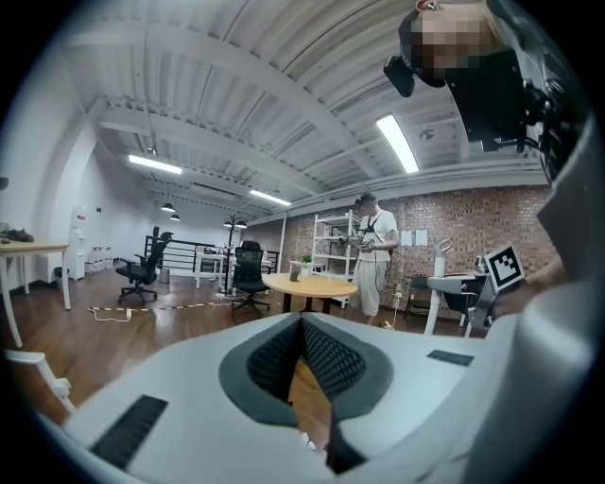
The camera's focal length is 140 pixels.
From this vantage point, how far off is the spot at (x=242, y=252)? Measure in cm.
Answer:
293.8 cm
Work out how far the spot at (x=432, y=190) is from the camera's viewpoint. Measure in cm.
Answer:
281.9 cm
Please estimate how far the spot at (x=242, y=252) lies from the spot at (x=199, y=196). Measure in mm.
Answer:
5830 mm
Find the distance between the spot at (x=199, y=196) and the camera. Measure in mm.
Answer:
6245 mm
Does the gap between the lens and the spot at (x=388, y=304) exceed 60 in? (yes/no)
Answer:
yes
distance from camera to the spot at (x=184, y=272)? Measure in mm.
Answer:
4123 mm
